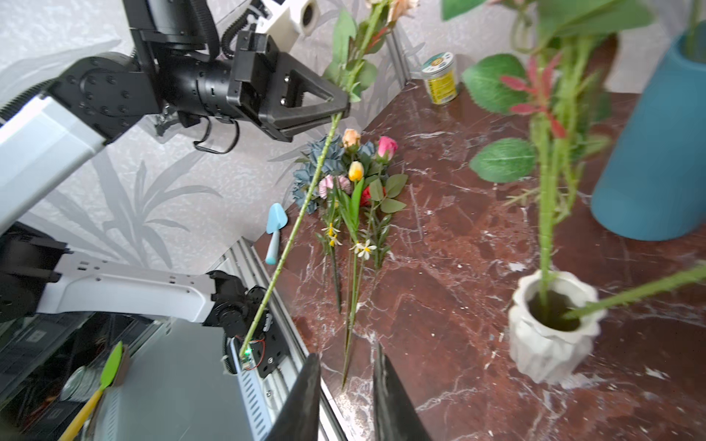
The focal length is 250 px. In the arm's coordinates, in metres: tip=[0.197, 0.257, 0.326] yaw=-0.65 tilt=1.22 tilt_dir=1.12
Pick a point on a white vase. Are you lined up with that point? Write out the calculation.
White vase: at (548, 352)
Spot straight below the gripper: (465, 423)
Error right in the picture ≈ 0.091 m
Error up in the picture ≈ 0.033 m
Picture right, in the arm's axes = (cos(yaw), sin(yaw)) = (cos(-0.65), sin(-0.65)) = (0.796, -0.605)
Picture up, in the arm's axes = (-sin(yaw), cos(yaw)) = (0.605, 0.796)
Move = error right · picture right + error up · picture up = 0.091 · (0.796, -0.605) + 0.033 · (0.605, 0.796) = (0.092, -0.029) m
Goal = tip + move = (0.197, 0.257) + (0.092, -0.029) = (0.289, 0.228) m
Length of the move = √(0.092² + (-0.029)²) = 0.096 m
Lined up (within 0.02 m)? 0.096 ≥ 0.02, so no
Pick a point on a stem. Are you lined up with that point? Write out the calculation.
Stem: at (337, 117)
Spot straight below the gripper: (465, 423)
Error right in the picture ≈ -0.022 m
Error up in the picture ≈ 0.228 m
Picture right, in the arm's axes = (cos(yaw), sin(yaw)) = (cos(-0.65), sin(-0.65)) = (0.796, -0.605)
Picture up, in the arm's axes = (-sin(yaw), cos(yaw)) = (0.605, 0.796)
Move = error right · picture right + error up · picture up = -0.022 · (0.796, -0.605) + 0.228 · (0.605, 0.796) = (0.120, 0.195) m
Goal = tip + move = (0.197, 0.257) + (0.120, 0.195) = (0.317, 0.452) m
Length of the move = √(0.120² + 0.195²) = 0.229 m
Lined up (within 0.02 m)? 0.229 ≥ 0.02, so no
